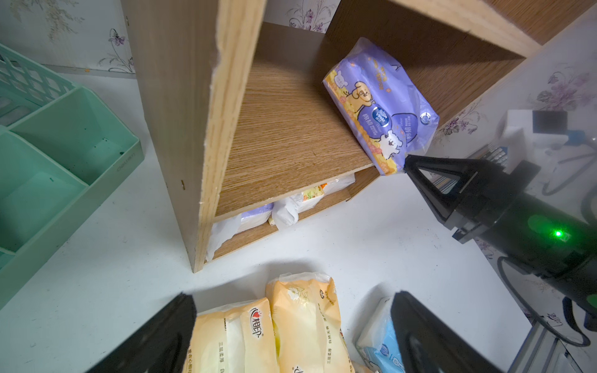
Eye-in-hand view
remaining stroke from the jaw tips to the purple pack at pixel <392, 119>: 18 centimeters
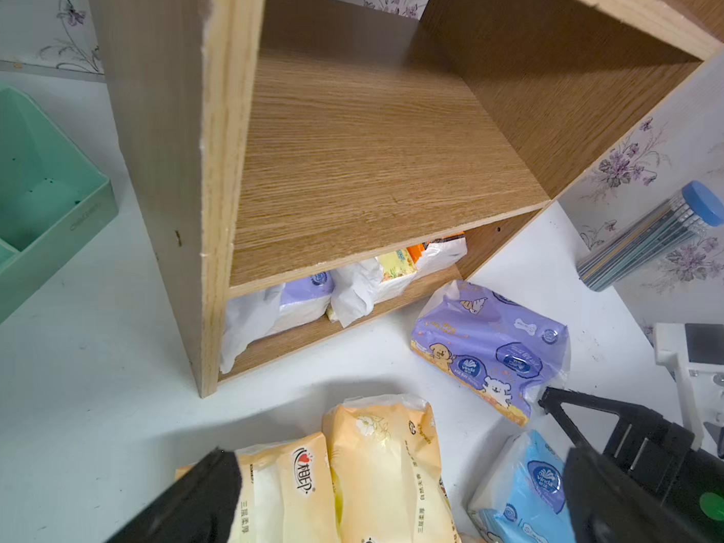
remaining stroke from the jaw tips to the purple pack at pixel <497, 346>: 20 centimeters
